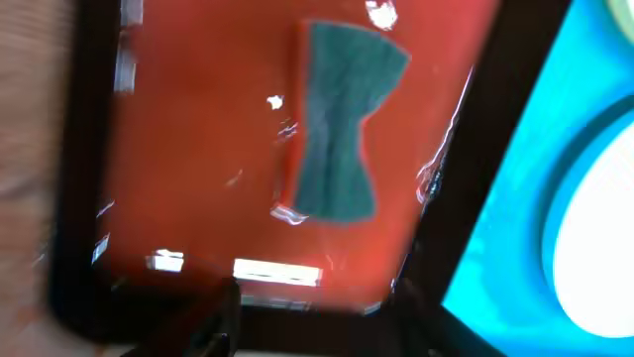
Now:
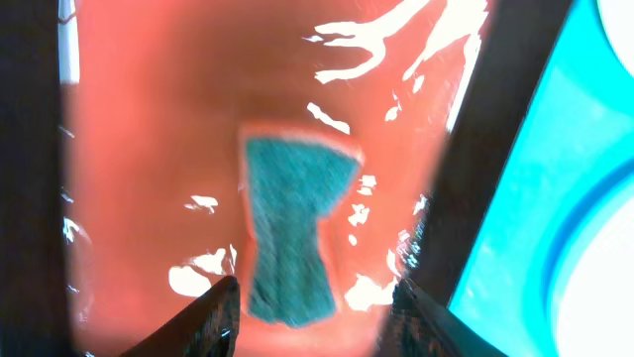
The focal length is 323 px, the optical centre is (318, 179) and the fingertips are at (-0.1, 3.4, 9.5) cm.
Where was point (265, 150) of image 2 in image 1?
[330, 33]
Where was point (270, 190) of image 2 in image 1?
[330, 76]
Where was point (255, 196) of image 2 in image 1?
[313, 83]
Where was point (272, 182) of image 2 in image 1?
[333, 67]
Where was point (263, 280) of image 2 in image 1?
[312, 172]
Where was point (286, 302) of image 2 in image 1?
[334, 195]
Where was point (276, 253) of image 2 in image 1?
[329, 142]
